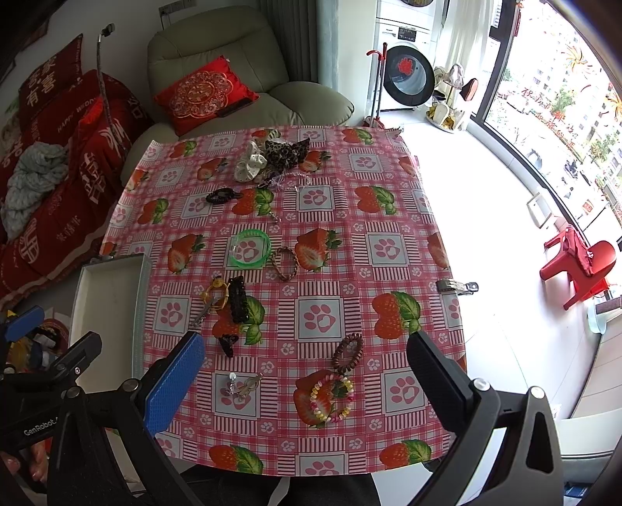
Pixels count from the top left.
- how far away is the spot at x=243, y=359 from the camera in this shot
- Depth: 0.334 m.
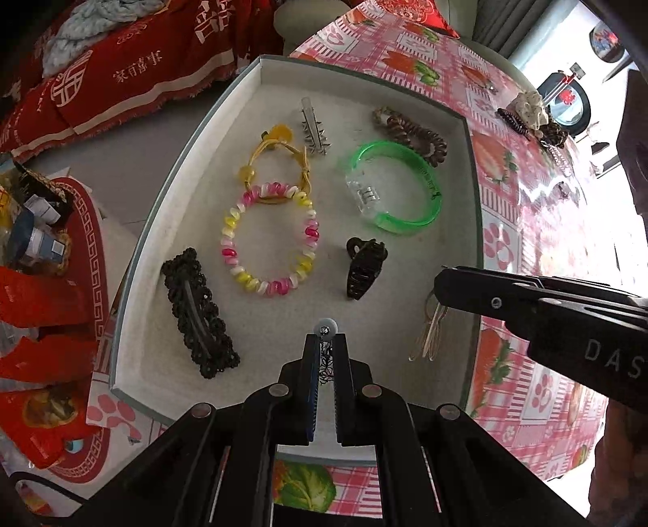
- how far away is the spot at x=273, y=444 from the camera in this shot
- Depth: 0.060 m.
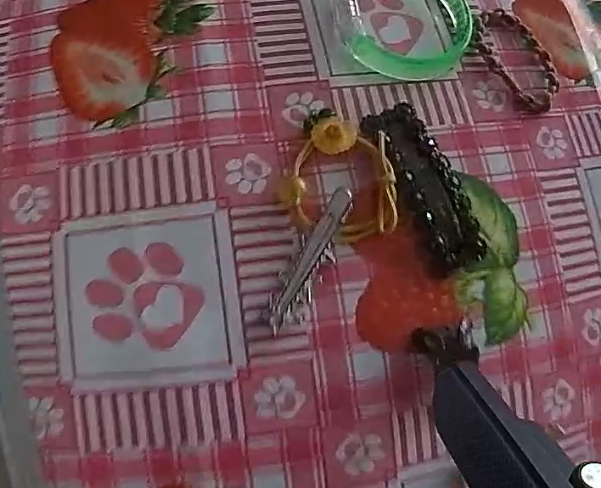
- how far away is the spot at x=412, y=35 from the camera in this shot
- Depth: 0.251 m.
